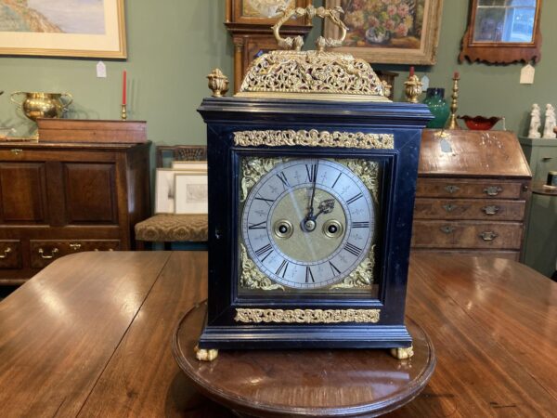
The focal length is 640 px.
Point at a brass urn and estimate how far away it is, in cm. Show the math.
Location: (43, 104)
Endpoints: (10, 99), (70, 104)
Size in pixels = sqrt((70 - 10)**2 + (104 - 99)**2) = 60 px
Actual size ~ 24.1 cm
Depth = focal length * actual size / size in pixels = 640 * 24.1 / 60 = 257.1 cm
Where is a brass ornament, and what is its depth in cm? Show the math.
Location: (312, 138)
Endpoints: (234, 137), (394, 140)
Size in pixels = sqrt((394 - 234)**2 + (140 - 137)**2) = 160 px
Actual size ~ 19.4 cm
Depth = focal length * actual size / size in pixels = 640 * 19.4 / 160 = 77.6 cm
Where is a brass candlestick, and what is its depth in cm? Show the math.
Location: (454, 105)
Endpoints: (452, 128), (457, 72)
Size in pixels = sqrt((457 - 452)**2 + (128 - 72)**2) = 56 px
Actual size ~ 23.0 cm
Depth = focal length * actual size / size in pixels = 640 * 23.0 / 56 = 262.9 cm
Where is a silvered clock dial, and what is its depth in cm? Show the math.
Location: (307, 222)
Endpoints: (245, 247), (371, 197)
Size in pixels = sqrt((371 - 245)**2 + (247 - 197)**2) = 136 px
Actual size ~ 17.1 cm
Depth = focal length * actual size / size in pixels = 640 * 17.1 / 136 = 80.5 cm
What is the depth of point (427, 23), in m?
2.695
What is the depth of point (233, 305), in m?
0.809
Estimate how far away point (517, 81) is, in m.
2.850
